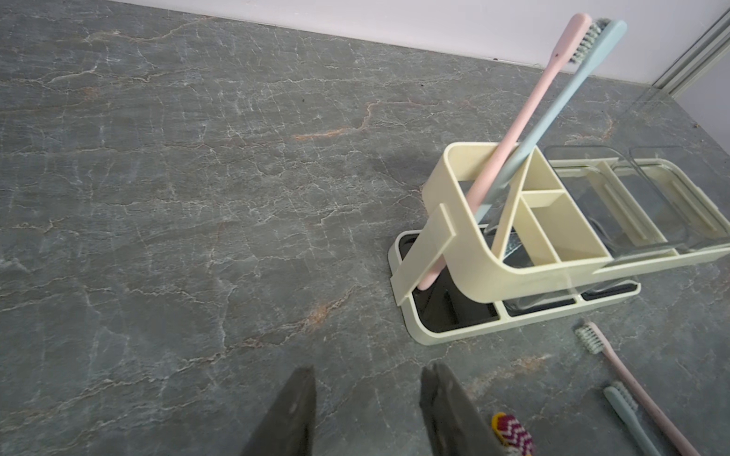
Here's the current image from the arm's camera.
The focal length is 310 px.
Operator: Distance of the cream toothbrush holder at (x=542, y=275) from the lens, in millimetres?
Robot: 154
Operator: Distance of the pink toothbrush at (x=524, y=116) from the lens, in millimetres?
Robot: 178
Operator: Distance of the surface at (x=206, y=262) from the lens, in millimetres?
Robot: 230
